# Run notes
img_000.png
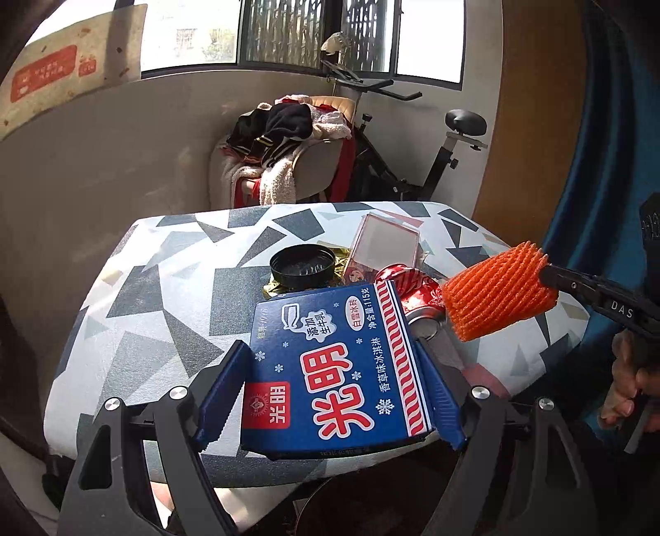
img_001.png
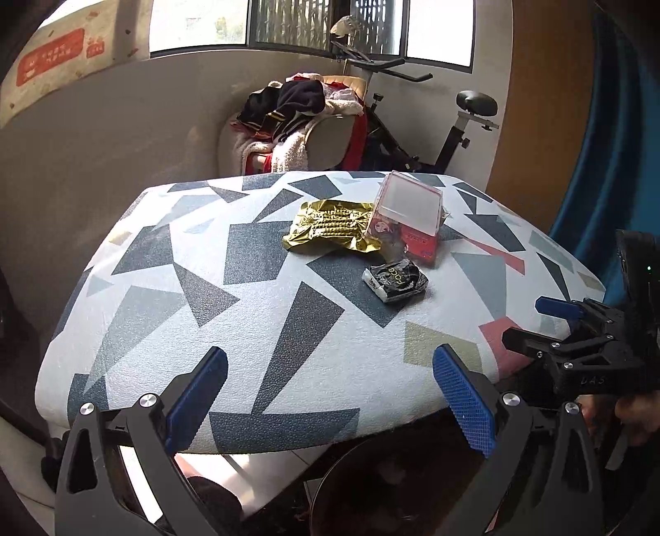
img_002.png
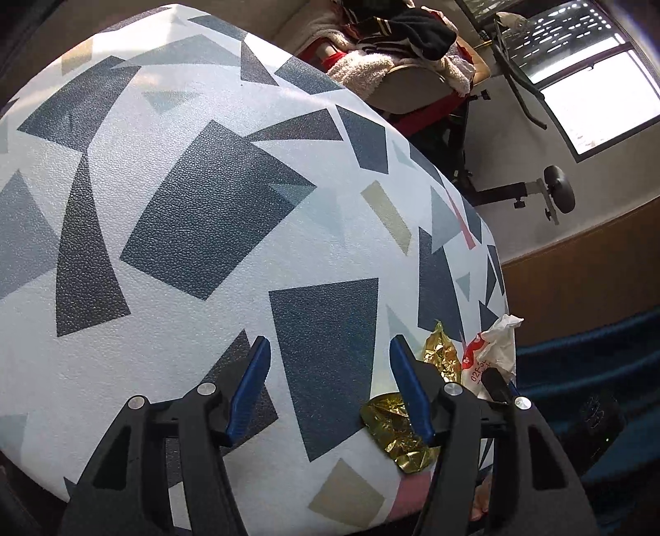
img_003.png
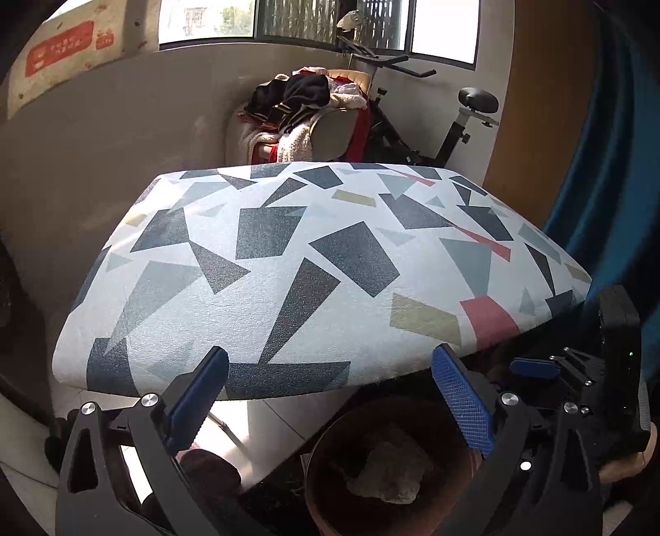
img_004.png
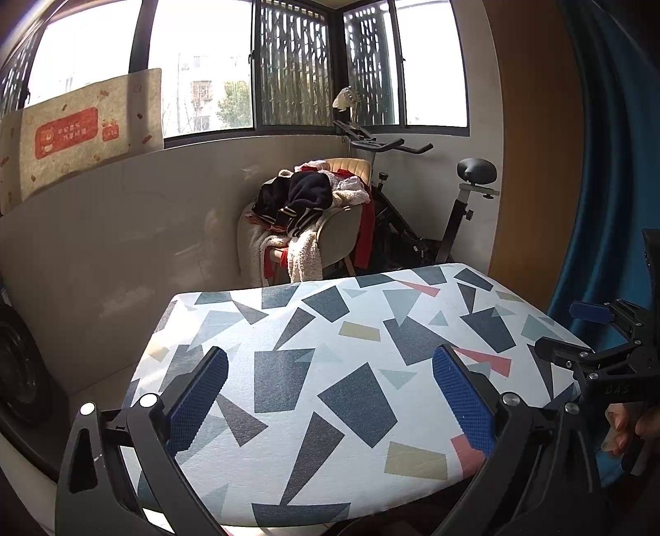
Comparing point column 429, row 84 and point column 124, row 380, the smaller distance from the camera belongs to point column 124, row 380.
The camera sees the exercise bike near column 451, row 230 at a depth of 114.2 cm.
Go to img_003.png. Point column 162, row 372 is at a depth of 19.5 cm.
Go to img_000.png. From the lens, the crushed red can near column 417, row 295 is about 29.4 cm away.
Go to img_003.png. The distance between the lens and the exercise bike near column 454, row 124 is 93.9 cm.
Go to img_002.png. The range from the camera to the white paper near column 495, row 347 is 19.1 cm.
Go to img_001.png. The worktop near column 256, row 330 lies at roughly 23.3 cm from the camera.
